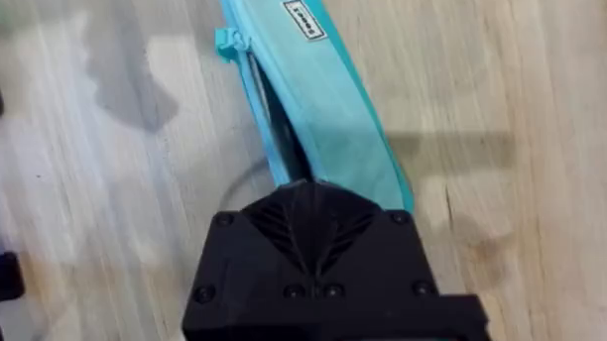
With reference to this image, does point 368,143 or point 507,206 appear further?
point 507,206

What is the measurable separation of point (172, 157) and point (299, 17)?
168 millimetres

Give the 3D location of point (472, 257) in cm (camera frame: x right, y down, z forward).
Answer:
(14.0, 7.2, 29.9)

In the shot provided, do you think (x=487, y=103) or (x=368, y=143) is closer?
(x=368, y=143)

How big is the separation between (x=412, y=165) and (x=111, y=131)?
267mm

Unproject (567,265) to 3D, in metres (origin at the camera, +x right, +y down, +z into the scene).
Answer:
(0.213, 0.077, 0.289)

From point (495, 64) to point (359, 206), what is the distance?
0.637ft

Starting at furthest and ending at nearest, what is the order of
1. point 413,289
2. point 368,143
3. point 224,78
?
point 224,78, point 368,143, point 413,289

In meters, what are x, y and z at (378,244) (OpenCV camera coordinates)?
(0.031, 0.030, 0.149)

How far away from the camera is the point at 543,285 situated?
0.964 ft

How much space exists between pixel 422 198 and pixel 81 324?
0.34 meters

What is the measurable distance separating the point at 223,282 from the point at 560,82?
0.950ft

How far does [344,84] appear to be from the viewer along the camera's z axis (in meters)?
0.24

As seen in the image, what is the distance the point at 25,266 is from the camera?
0.36 m

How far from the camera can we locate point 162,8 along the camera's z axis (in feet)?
1.02

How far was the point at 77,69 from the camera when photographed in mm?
329

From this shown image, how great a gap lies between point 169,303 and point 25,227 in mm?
159

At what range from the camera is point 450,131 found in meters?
0.29

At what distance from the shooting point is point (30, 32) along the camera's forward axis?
33.1 cm

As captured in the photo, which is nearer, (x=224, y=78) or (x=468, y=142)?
(x=468, y=142)

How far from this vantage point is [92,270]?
0.35m

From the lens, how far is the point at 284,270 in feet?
0.46

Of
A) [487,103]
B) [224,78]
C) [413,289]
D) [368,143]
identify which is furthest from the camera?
[224,78]
